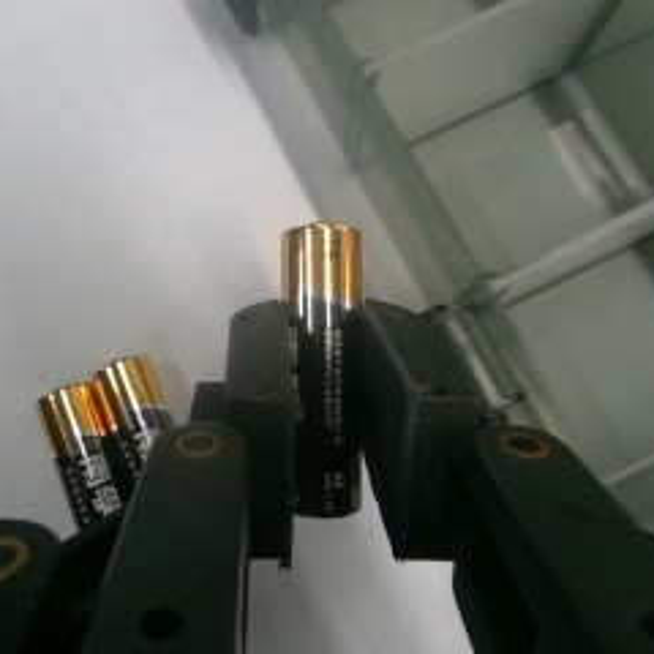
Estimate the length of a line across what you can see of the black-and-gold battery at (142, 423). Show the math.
Physical size ≈ 1.4 cm
Opposite edges: (110, 432), (171, 416)
Apparent size = √((171 − 110)² + (432 − 416)²) = 63 px
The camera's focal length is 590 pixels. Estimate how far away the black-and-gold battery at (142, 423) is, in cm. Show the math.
Distance from the camera = focal length × physical size ÷ apparent size = 590 × 1.4 ÷ 63 = 13.1 cm
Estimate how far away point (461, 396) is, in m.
0.073
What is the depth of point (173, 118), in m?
0.162
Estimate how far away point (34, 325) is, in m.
0.152
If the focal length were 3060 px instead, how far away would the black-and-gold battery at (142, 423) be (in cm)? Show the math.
Distance from the camera = focal length × physical size ÷ apparent size = 3060 × 1.4 ÷ 63 = 68.0 cm
